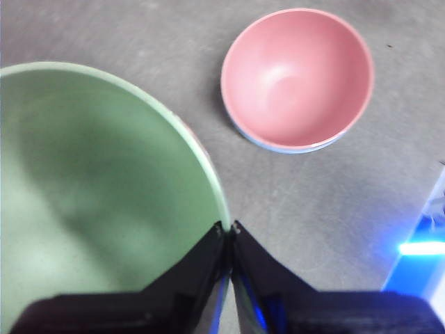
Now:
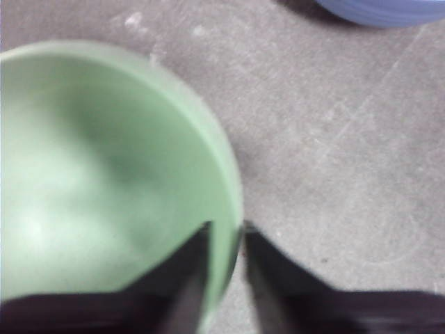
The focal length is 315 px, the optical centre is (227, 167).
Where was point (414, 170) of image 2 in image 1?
[322, 217]
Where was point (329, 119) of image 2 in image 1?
[275, 195]
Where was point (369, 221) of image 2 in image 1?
[302, 247]
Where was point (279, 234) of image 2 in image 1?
hidden
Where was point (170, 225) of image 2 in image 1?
hidden
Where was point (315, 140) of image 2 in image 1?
[269, 207]
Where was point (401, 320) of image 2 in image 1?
on the gripper
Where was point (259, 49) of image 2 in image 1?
[234, 162]
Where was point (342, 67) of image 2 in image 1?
[278, 167]
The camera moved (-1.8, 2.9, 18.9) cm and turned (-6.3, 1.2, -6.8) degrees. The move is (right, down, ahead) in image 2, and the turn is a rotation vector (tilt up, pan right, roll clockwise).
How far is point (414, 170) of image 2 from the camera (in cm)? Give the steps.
In image 1: (322, 217)
Lens distortion: small
Without the rotation = (322, 217) rotated by (6.3, -1.2, 6.8) degrees = (309, 192)
Parallax in x = 309 - 414 = -105 px
Pixels from centre = 309 - 227 = 82 px
Depth = (focal length · move right - pixels from centre · move ahead) / parallax = (315 · (-1.8) - 82 · 18.9) / (-105) = (-567 - 1549.8) / (-105) = -2116.8 / (-105) = 20.2 cm
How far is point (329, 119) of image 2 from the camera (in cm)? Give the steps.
In image 1: (275, 195)
Lens distortion: small
Without the rotation = (275, 195) rotated by (6.3, -1.2, 6.8) degrees = (266, 165)
Parallax in x = 266 - 329 = -63 px
Pixels from centre = 266 - 227 = 39 px
Depth = (focal length · move right - pixels from centre · move ahead) / parallax = (315 · (-1.8) - 39 · 18.9) / (-63) = (-567 - 737.1) / (-63) = -1304.1 / (-63) = 20.7 cm
